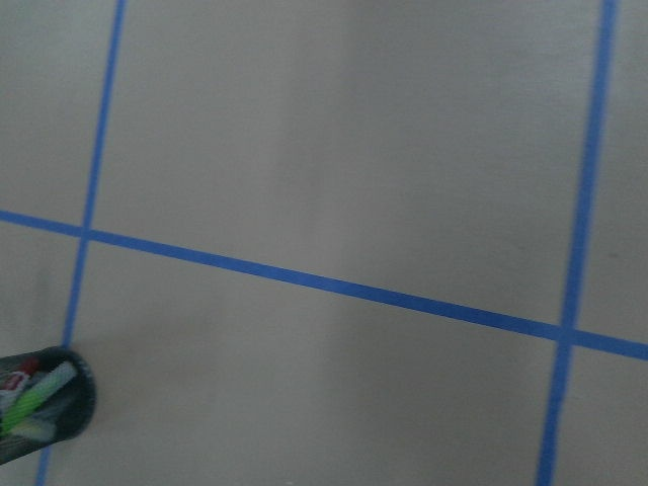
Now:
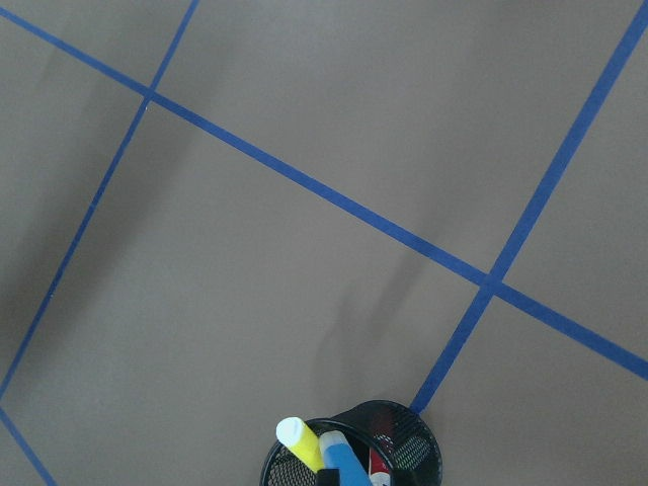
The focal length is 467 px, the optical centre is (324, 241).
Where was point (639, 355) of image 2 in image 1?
[177, 245]
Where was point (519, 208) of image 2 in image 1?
[89, 171]
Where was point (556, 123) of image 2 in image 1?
[96, 103]
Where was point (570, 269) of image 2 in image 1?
[127, 203]
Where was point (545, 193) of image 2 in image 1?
[101, 155]
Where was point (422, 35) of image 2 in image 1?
[3, 64]
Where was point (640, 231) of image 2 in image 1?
[158, 161]
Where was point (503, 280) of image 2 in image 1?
[92, 227]
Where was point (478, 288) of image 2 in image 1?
[79, 239]
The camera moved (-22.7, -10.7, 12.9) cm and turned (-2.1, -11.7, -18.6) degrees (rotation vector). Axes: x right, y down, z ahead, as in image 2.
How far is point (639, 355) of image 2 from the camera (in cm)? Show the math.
In image 1: (177, 245)
Lens distortion: small
Corrected for the turn = (177, 245) rotated by (2.1, 11.7, 18.6) degrees = (284, 198)
Shift in x = 284 - 639 = -355 px
Pixels from centre = 284 - 324 = -40 px
Depth = (focal length * move right - pixels from centre * move ahead) / shift = (467 * (-22.7) - (-40) * 12.9) / (-355) = (-10600.9 - (-516)) / (-355) = -10084.9 / (-355) = 28.4 cm
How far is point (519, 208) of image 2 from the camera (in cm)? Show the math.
In image 1: (89, 171)
Lens distortion: small
Corrected for the turn = (89, 171) rotated by (2.1, 11.7, 18.6) degrees = (230, 107)
Shift in x = 230 - 519 = -289 px
Pixels from centre = 230 - 324 = -94 px
Depth = (focal length * move right - pixels from centre * move ahead) / shift = (467 * (-22.7) - (-94) * 12.9) / (-289) = (-10600.9 - (-1212.6)) / (-289) = -9388.3 / (-289) = 32.5 cm
